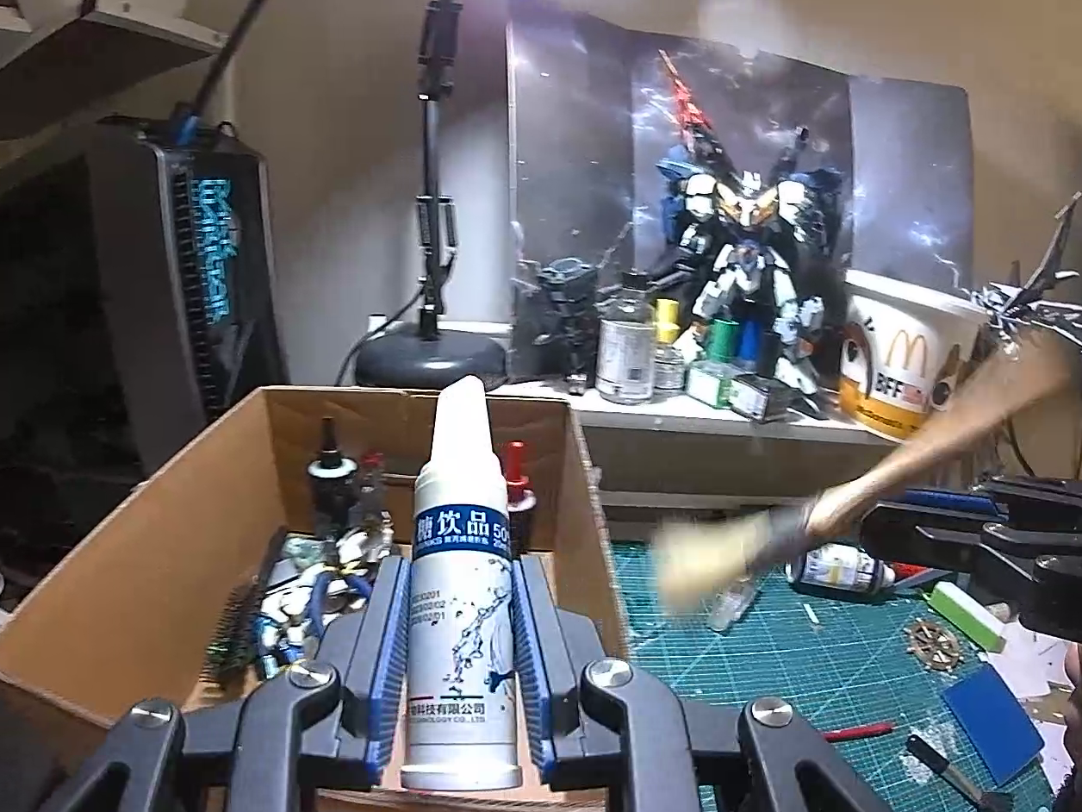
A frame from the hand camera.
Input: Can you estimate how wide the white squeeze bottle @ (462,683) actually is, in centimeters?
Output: 2.1 cm.
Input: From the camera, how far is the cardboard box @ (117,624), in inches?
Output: 9.7 in.
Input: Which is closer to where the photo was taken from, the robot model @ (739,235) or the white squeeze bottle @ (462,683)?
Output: The white squeeze bottle.
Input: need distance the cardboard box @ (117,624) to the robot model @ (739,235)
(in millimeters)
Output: 565 mm.
